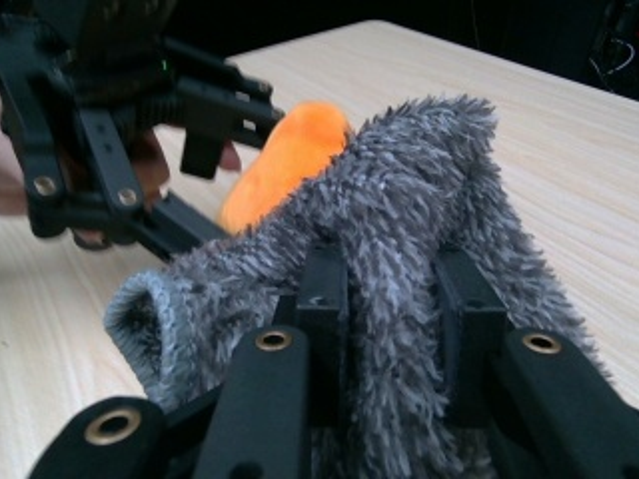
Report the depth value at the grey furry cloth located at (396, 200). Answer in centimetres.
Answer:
Roughly 8.6 centimetres from the viewpoint.
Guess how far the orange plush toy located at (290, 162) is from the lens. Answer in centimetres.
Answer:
I'd estimate 15.1 centimetres.
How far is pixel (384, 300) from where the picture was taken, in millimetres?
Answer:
About 79 millimetres.
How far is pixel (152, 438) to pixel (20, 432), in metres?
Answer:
Just about 0.207 metres.
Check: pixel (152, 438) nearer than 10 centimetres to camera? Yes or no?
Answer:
yes
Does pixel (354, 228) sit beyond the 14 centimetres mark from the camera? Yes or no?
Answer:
no
